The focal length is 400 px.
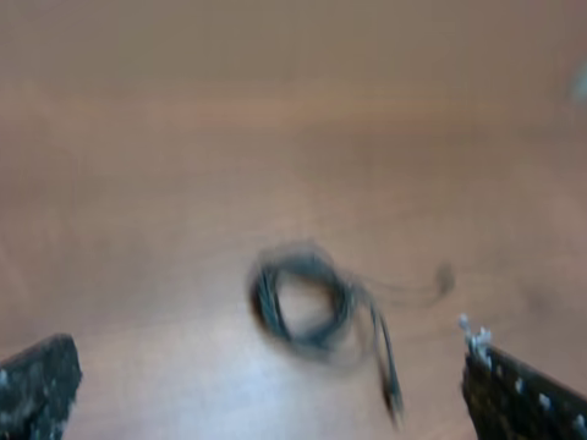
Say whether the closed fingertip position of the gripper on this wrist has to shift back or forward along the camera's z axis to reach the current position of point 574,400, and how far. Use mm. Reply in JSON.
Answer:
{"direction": "back", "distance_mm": 27}

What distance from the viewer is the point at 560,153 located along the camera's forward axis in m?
0.776

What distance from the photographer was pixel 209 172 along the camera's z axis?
20.70 inches

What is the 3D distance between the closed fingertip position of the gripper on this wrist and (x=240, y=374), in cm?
31.3

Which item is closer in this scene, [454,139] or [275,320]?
[275,320]

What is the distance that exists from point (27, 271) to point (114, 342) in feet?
0.389

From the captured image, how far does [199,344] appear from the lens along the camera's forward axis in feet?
1.276

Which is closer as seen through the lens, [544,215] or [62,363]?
[62,363]

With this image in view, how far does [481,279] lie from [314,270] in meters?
0.236

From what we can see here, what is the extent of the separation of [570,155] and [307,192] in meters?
0.568

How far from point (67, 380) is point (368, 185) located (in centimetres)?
53.2

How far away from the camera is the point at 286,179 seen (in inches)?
21.83

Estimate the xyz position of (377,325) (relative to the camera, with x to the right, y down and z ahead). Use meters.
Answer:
(0.094, 0.119, 0.452)

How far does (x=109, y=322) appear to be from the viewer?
14.92 inches

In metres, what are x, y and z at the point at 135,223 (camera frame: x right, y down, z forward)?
(-0.184, 0.004, 0.452)

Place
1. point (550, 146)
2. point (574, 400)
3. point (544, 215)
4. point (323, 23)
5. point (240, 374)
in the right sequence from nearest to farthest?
point (574, 400), point (240, 374), point (323, 23), point (544, 215), point (550, 146)

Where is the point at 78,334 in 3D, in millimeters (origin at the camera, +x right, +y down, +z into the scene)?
(-203, 108, 365)

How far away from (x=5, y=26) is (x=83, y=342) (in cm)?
38.4

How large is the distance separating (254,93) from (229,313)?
38.0 centimetres

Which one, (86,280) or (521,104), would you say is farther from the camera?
(521,104)

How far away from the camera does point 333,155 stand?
1.991ft

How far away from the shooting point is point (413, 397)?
0.413 m

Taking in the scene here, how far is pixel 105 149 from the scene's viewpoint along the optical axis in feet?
1.658

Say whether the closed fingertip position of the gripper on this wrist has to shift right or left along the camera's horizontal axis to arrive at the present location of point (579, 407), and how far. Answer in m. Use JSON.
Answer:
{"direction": "right", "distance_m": 0.051}

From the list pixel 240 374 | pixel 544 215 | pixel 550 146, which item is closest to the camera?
pixel 240 374

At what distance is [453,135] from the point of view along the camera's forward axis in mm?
721

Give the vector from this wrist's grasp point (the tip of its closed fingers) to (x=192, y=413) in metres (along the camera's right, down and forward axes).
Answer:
(-0.086, 0.140, 0.256)
